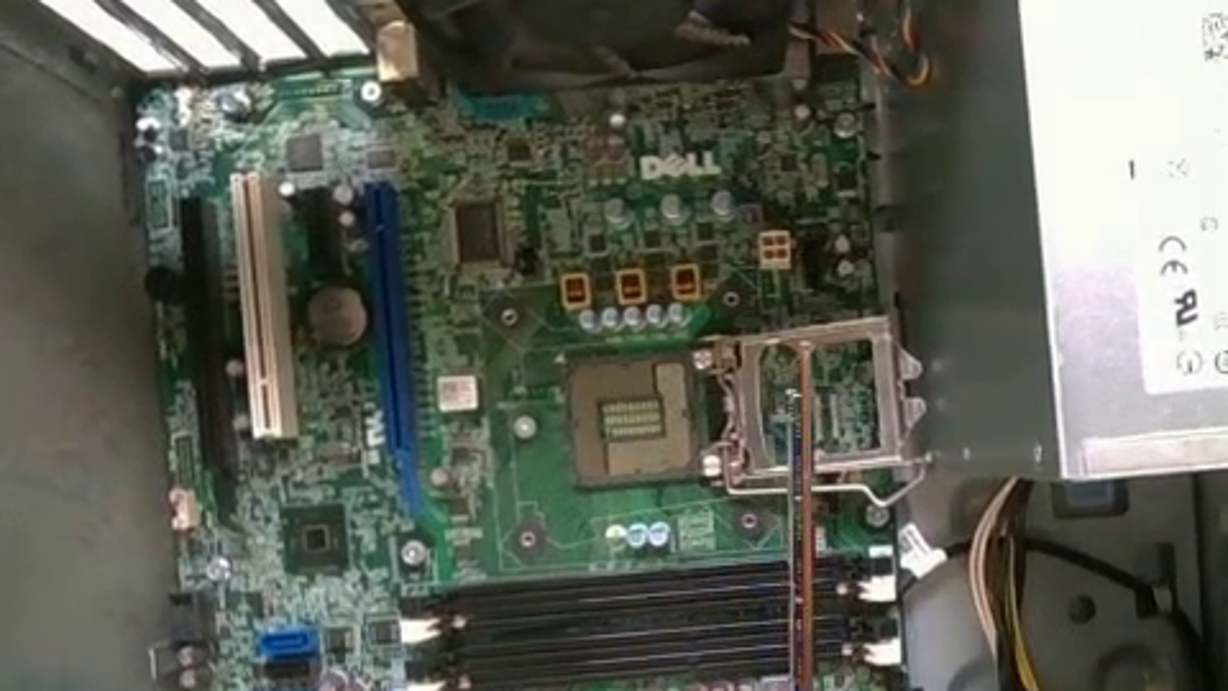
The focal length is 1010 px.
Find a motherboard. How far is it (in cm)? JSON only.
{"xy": [482, 339], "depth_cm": 34.1}
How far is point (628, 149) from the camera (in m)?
0.341
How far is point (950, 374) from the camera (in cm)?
28.6
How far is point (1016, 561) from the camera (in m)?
0.342
